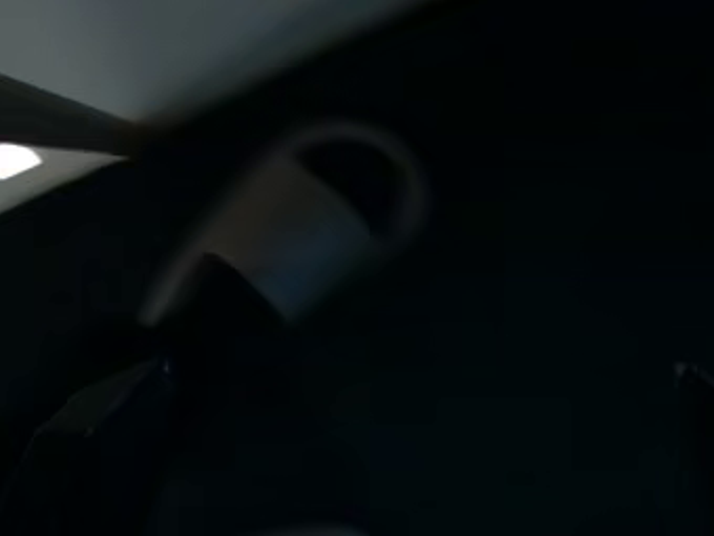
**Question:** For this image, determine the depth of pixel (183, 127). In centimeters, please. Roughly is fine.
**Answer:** 61 cm

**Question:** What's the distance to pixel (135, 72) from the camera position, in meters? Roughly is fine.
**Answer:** 0.62 m

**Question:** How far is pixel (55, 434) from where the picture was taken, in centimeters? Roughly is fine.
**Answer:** 9 cm

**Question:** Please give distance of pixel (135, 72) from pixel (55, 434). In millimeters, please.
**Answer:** 568 mm

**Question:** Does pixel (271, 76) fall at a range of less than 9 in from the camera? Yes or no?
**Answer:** no

